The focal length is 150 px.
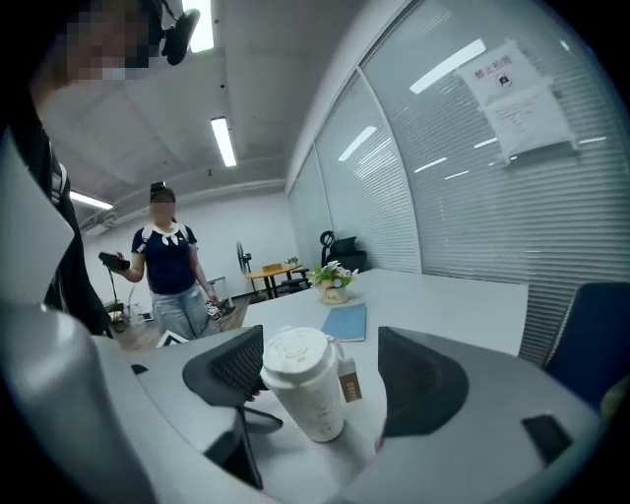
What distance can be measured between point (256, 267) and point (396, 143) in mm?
3782

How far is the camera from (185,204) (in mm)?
3174

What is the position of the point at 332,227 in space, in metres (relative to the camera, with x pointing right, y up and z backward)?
(0.180, 0.335, -1.837)

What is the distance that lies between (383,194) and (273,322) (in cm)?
105.4

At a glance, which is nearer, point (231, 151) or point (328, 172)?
point (328, 172)

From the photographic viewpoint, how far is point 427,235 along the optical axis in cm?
73.7

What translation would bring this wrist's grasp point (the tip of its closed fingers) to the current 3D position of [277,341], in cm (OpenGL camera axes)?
(-4.1, -4.9, -5.2)

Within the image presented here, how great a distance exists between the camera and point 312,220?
244.9 centimetres

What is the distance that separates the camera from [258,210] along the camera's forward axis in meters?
3.736

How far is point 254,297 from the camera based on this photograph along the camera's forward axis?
3532mm

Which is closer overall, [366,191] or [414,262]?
[414,262]

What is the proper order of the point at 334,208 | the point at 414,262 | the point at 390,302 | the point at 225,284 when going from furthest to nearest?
1. the point at 225,284
2. the point at 334,208
3. the point at 414,262
4. the point at 390,302

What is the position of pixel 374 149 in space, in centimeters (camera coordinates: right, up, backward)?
(41.6, 77.6, -92.0)

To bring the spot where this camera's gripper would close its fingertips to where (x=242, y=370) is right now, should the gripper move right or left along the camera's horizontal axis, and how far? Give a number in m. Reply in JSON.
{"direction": "left", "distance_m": 0.033}

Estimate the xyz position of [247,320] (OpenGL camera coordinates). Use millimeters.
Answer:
(-353, -331, -673)

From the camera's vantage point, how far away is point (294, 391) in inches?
4.37

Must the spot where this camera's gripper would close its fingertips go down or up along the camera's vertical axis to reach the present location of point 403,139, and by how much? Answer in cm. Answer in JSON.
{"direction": "up", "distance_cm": 75.2}

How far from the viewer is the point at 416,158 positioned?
66.4 cm

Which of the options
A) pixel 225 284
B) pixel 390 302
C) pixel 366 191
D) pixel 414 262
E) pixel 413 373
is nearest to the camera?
pixel 413 373

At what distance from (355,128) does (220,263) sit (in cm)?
396.4

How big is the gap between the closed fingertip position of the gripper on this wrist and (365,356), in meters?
0.329

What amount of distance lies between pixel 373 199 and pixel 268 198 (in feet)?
11.277

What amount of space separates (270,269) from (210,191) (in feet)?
9.002

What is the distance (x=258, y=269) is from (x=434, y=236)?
3.781 m

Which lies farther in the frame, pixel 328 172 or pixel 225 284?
pixel 225 284

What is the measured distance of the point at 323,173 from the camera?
1.745 m

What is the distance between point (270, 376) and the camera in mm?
129
